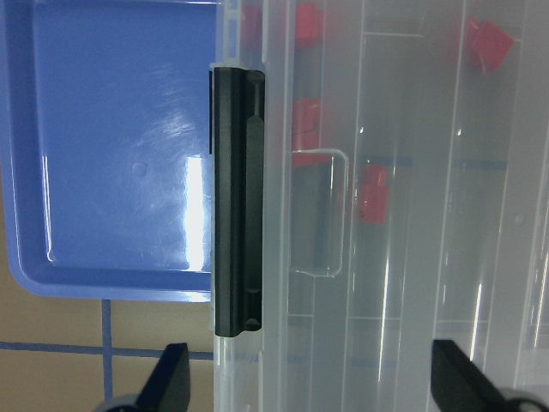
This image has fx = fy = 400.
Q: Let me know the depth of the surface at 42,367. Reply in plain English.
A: The surface at 42,367 lies at roughly 45.6 centimetres from the camera.
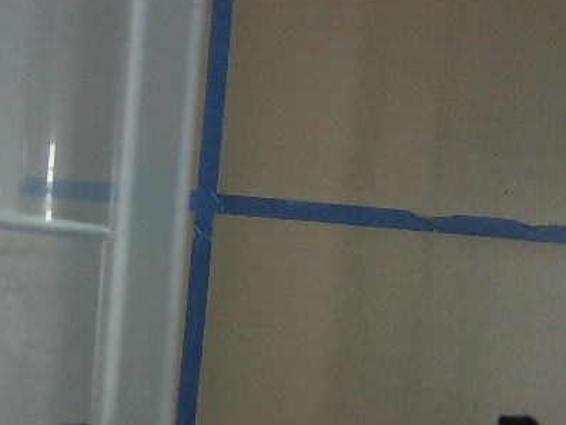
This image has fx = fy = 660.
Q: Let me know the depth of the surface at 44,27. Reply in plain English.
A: The surface at 44,27 lies at roughly 31.0 centimetres from the camera.
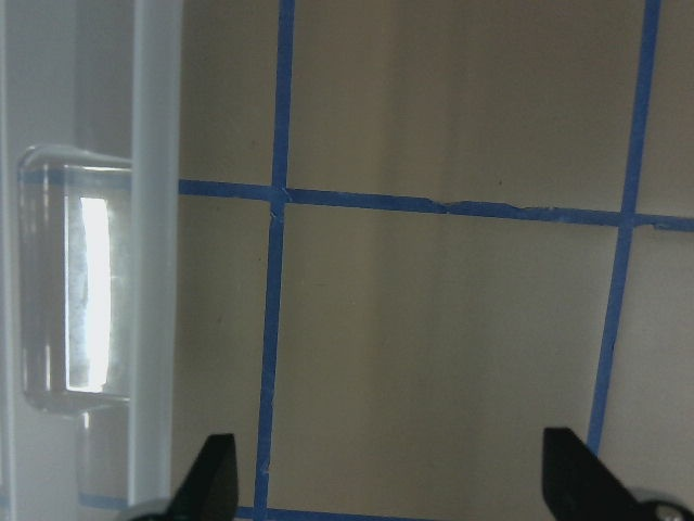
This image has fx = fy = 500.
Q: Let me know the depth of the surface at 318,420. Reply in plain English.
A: The surface at 318,420 lies at roughly 36.9 centimetres from the camera.
